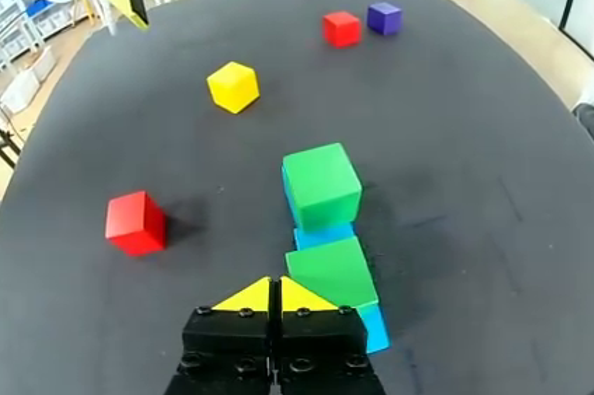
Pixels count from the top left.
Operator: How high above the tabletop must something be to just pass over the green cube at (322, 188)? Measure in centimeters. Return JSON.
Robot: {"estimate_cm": 5.9}
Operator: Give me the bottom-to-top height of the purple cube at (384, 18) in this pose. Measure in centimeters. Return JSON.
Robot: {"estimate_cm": 3.0}
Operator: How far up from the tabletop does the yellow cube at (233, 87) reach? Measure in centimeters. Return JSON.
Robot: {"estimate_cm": 2.9}
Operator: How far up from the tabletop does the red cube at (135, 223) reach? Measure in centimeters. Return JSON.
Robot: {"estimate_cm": 3.1}
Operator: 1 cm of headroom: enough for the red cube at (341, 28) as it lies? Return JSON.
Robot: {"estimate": false}
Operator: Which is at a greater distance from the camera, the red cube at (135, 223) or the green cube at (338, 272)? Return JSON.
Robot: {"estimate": "red cube"}
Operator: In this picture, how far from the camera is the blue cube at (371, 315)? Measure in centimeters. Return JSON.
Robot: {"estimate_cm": 12.1}
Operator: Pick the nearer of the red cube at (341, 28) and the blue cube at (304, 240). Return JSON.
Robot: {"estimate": "blue cube"}
